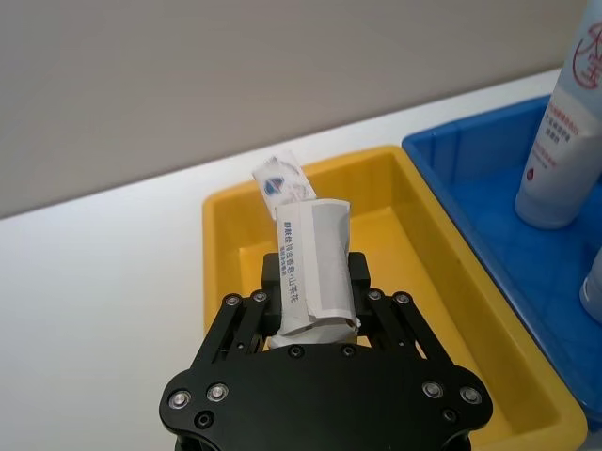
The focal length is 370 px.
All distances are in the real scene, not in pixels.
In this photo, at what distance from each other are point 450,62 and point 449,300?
1.118ft

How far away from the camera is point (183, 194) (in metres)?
0.45

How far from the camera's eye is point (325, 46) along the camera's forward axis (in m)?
0.42

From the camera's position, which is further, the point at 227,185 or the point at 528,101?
the point at 227,185

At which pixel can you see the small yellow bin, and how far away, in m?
[414, 235], 0.320 m

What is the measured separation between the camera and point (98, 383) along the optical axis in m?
0.31

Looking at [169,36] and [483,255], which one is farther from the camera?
[169,36]

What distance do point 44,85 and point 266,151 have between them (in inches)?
9.63

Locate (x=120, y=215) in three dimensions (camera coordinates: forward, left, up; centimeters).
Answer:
(44.7, 21.8, 1.3)

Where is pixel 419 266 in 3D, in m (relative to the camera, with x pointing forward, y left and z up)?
(0.320, -0.104, -0.035)

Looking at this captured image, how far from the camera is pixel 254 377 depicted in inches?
4.16

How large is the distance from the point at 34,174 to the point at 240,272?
0.28m

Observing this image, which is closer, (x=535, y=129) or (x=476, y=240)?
(x=476, y=240)

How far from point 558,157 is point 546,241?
0.08m

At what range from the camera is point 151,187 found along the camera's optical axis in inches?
18.57

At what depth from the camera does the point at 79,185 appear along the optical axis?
460 millimetres

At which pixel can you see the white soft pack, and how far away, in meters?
(316, 241), 0.154 meters

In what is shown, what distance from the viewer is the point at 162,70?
387 millimetres

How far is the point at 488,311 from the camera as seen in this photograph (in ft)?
0.71
